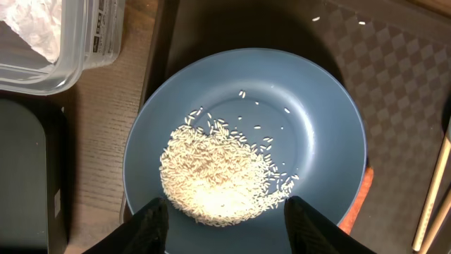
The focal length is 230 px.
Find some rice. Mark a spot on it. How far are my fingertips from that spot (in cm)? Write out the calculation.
Where the fingertips would meet: pixel (224, 208), depth ≈ 9.5 cm
Rice: pixel (215, 172), depth ≈ 22.2 cm
Forward = object depth - fingertip depth = 22.2 - 9.5 = 12.7 cm
Right of the fingertips ≈ -1.1 cm
Down from the fingertips ≈ 1.0 cm
Total distance = sqrt(forward^2 + right^2 + down^2) = sqrt(12.7^2 + (-1.1)^2 + 1.0^2) = 12.8 cm
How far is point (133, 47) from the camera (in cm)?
19.4
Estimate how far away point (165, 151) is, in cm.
21.4
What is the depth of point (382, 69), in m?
0.23
